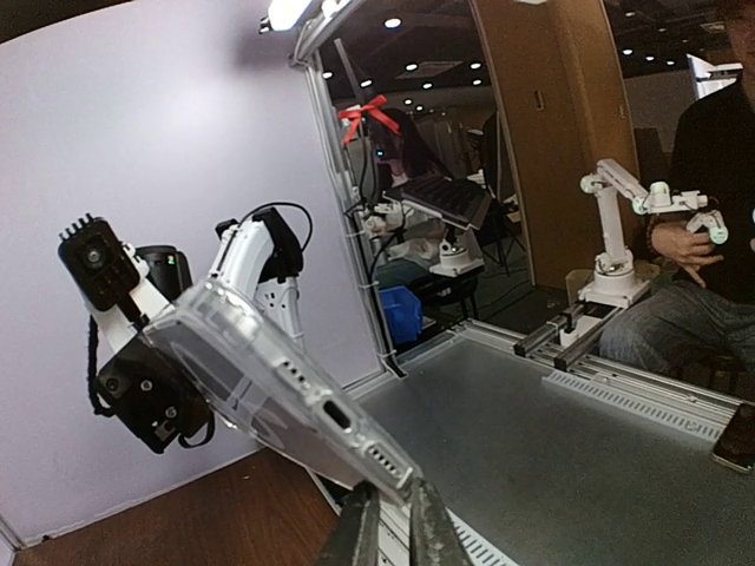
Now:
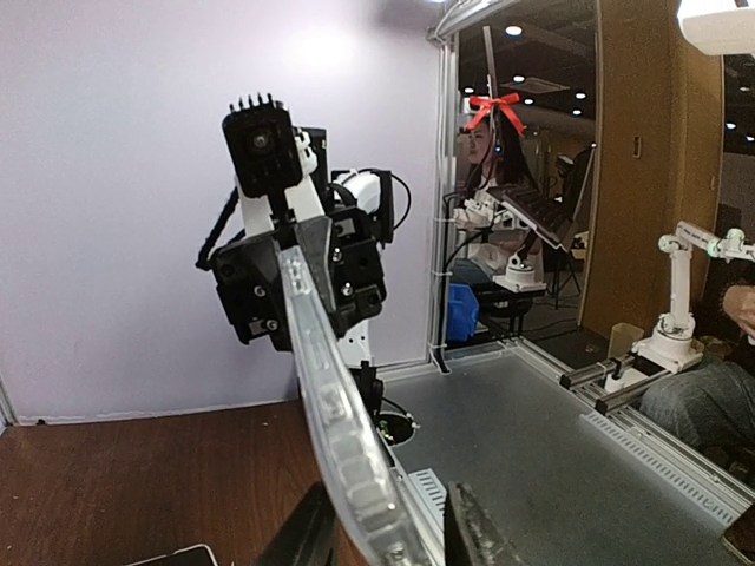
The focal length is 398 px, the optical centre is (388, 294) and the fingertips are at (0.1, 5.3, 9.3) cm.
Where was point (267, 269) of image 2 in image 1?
[150, 360]
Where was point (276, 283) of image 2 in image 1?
[160, 370]
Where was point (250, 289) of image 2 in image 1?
[138, 389]
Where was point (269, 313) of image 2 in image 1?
[164, 401]
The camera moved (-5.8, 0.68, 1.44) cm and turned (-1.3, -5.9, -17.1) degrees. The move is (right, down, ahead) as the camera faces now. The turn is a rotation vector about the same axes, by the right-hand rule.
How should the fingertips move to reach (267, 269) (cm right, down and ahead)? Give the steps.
In image 1: (150, 360)
Lens distortion: too large to triangulate
Depth ≈ 19.7 cm
Right of the camera ≈ -6.2 cm
Down from the camera ≈ -1.3 cm
From the fingertips = (right, down, depth) - fingertips = (-6.2, -1.3, 19.7) - (0.1, 5.3, 9.3) = (-6.3, -6.6, 10.4) cm
Between the fingers? no
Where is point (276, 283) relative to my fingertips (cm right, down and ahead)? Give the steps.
In image 1: (160, 370)
Lens distortion: too large to triangulate
Depth ≈ 19.5 cm
Right of the camera = (x - centre x) × depth / focal length = (276 - 388) × 19.5 / 398 = -5.5 cm
Down from the camera = (y - centre y) × depth / focal length = (283 - 294) × 19.5 / 398 = -0.5 cm
From the fingertips = (right, down, depth) - fingertips = (-5.5, -0.5, 19.5) - (0.1, 5.3, 9.3) = (-5.6, -5.8, 10.2) cm
Between the fingers? no
